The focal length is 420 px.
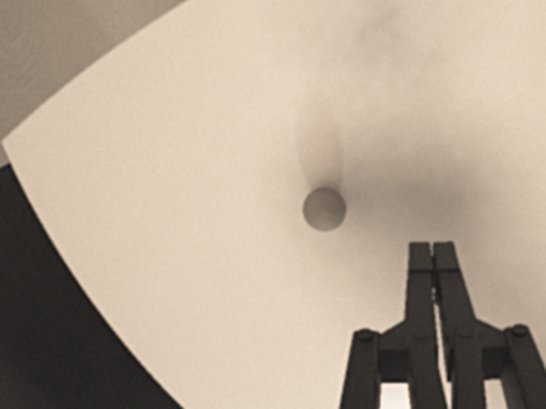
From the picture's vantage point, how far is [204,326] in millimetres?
377

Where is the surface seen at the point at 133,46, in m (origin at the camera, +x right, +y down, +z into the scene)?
(-0.109, -0.109, 0.283)

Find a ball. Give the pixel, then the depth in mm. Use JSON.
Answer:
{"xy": [325, 208], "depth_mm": 265}

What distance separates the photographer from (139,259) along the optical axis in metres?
0.36

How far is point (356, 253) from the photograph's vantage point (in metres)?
0.30

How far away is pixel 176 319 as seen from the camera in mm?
382

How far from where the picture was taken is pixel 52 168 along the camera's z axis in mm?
350

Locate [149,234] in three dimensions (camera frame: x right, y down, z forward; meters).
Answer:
(-0.106, 0.027, 0.347)

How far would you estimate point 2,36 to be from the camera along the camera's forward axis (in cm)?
113.1

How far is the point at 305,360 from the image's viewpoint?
14.44 inches

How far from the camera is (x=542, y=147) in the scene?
23.8 centimetres
